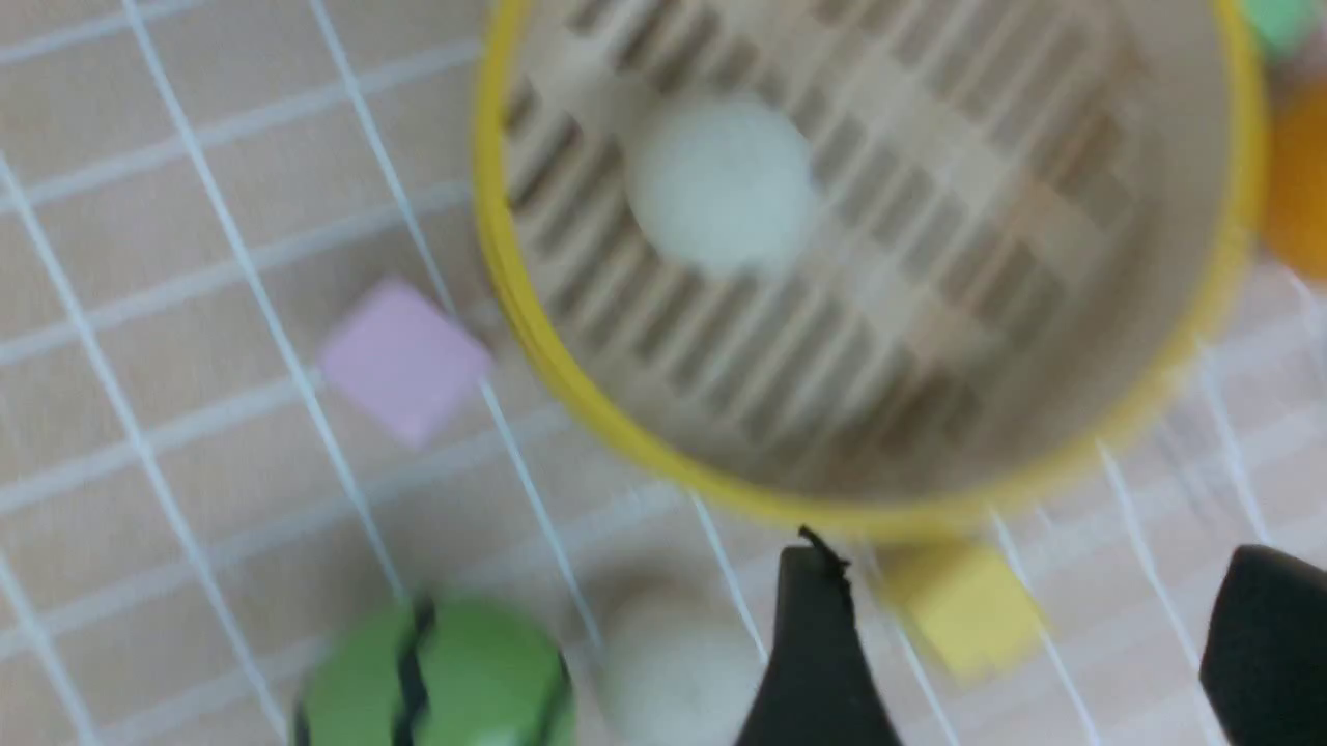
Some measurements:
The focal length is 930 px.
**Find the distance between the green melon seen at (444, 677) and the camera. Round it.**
It's roughly 23 centimeters from the lens.

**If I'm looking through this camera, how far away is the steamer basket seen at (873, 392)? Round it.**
Around 30 centimeters.

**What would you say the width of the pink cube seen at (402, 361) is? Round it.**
4 centimeters or so.

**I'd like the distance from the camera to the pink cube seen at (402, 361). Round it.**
26 centimeters, roughly.

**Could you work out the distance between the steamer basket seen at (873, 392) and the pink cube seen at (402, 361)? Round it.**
Around 15 centimeters, point to point.

